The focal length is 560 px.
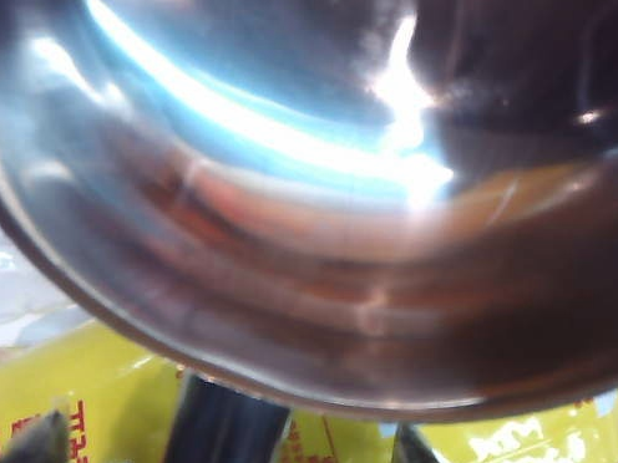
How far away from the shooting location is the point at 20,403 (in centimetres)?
13.2

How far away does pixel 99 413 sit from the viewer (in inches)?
5.03

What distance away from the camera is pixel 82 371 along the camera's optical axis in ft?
0.437

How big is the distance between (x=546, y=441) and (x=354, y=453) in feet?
0.140

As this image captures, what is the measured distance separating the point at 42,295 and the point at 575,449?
152mm

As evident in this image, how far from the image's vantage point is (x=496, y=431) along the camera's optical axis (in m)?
0.126

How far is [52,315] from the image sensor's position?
179mm

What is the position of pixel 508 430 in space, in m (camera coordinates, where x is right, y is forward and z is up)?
(0.043, 0.127, -0.043)

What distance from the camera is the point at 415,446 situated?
0.096 m

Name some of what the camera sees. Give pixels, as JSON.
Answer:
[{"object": "metal ice scoop", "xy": [274, 159]}]

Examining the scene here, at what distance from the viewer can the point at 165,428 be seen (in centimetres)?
12.5

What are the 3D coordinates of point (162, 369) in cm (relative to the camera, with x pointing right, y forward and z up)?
(-3.4, 13.2, -3.2)

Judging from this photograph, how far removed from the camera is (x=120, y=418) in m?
0.127
